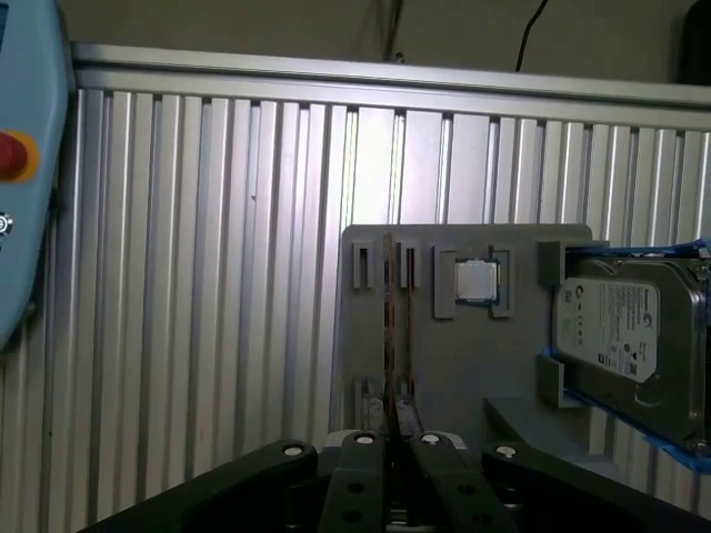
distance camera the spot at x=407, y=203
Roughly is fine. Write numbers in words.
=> Thirty-six centimetres
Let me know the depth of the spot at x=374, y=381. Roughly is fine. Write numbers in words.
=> Thirty-six centimetres
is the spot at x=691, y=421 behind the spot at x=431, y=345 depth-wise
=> No
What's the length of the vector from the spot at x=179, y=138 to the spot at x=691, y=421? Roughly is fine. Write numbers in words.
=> Thirty-nine centimetres
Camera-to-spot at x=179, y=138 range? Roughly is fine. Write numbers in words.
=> Thirty-five centimetres
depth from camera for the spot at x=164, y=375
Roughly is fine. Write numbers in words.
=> Thirty-six centimetres
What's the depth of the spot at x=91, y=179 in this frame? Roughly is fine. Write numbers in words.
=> Thirty-five centimetres
